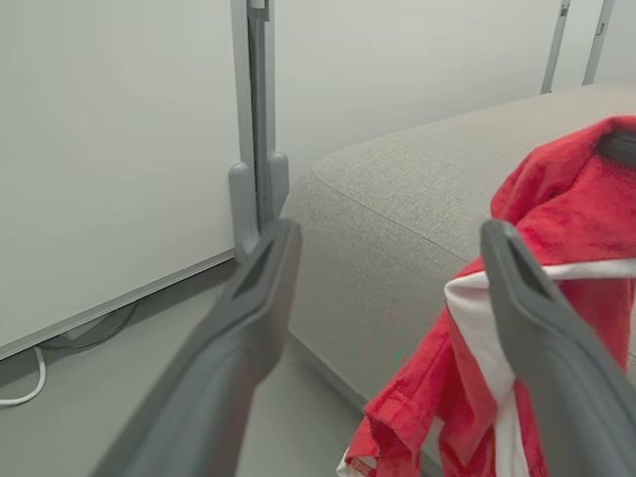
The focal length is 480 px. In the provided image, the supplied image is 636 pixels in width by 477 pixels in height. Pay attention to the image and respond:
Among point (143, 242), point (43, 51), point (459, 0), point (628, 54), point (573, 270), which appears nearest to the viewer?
point (573, 270)

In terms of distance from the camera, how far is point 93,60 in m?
0.626

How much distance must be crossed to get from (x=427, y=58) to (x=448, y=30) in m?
0.083

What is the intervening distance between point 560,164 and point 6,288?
71.4 cm

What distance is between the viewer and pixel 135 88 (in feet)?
2.207

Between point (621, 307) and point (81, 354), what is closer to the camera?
point (621, 307)

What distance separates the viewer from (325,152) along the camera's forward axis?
949mm

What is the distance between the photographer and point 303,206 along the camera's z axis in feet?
1.901

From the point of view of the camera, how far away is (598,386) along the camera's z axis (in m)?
0.058

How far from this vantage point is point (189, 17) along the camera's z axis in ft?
2.207

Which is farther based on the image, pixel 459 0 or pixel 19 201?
pixel 459 0

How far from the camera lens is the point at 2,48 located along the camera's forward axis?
0.564 metres

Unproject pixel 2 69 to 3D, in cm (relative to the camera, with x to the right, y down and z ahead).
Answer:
(-34.7, -18.9, 57.3)

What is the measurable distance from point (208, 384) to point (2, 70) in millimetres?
637

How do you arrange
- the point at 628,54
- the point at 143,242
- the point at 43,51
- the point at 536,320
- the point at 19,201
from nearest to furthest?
the point at 536,320, the point at 43,51, the point at 19,201, the point at 143,242, the point at 628,54

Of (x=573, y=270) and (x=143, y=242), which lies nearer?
(x=573, y=270)

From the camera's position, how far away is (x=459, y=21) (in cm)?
102.3

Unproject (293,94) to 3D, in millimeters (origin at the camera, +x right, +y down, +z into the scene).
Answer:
(-42, -255, 842)

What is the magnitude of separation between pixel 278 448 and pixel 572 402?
64.8cm

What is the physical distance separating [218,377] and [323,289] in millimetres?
490

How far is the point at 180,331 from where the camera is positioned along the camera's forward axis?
33.32 inches

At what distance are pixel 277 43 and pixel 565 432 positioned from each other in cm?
80.3

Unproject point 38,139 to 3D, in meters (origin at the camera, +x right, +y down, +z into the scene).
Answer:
(-0.334, -0.121, 0.630)
